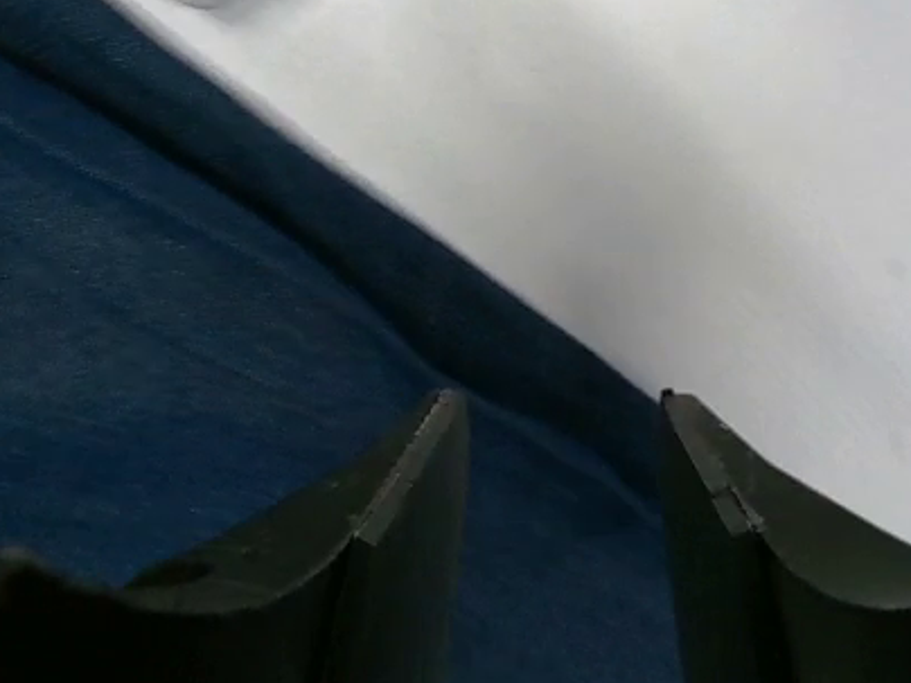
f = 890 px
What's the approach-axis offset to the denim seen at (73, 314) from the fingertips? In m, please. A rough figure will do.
About 0.03 metres
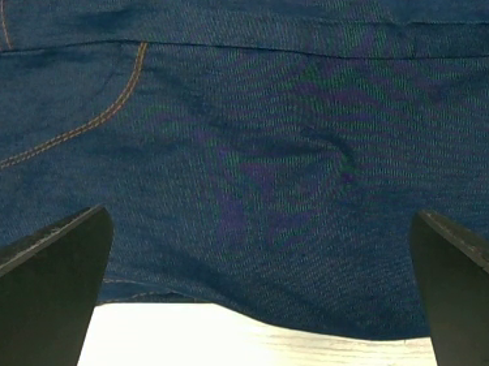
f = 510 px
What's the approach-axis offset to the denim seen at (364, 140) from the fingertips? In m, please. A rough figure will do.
About 0.13 metres
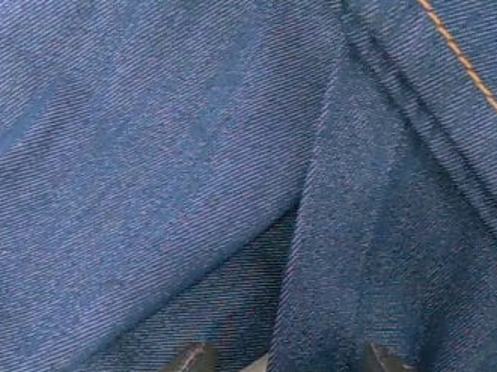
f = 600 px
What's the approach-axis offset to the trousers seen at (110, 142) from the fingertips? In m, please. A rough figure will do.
About 0.03 metres
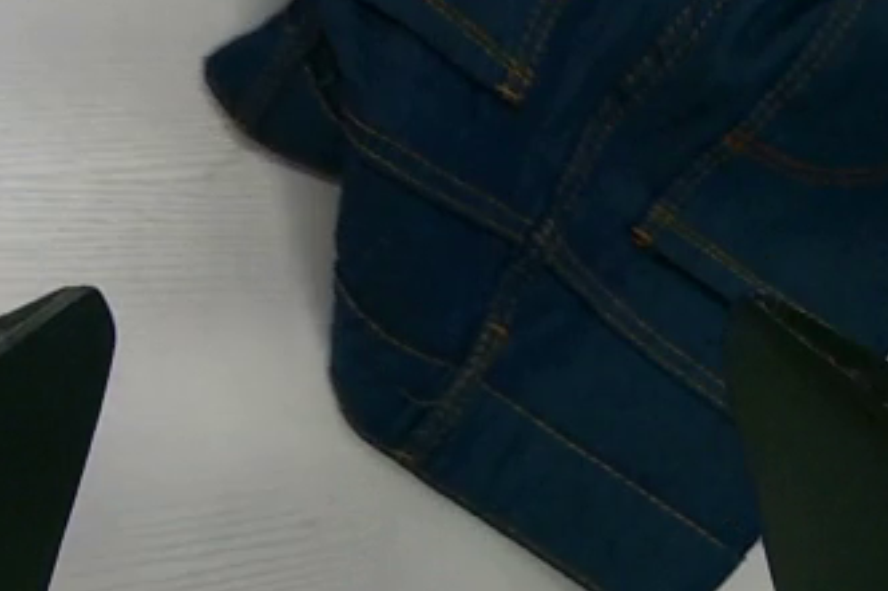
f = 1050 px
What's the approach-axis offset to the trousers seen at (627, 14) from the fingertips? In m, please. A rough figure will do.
About 0.20 metres
